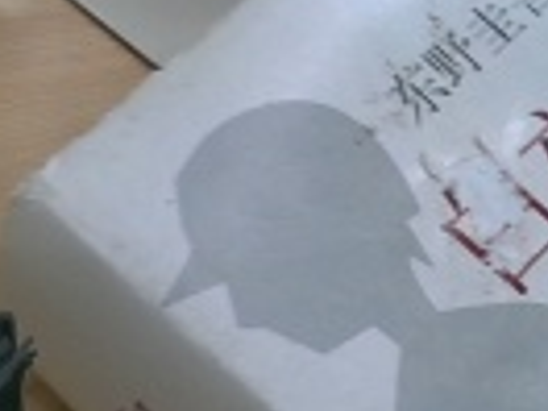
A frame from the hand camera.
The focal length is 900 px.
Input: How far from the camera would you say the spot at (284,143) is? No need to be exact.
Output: 0.15 m
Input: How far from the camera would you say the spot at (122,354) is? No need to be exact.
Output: 0.15 m
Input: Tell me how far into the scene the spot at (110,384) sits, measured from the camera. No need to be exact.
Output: 0.15 m
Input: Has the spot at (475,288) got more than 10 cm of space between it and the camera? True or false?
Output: true
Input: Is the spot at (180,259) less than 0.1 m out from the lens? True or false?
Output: false
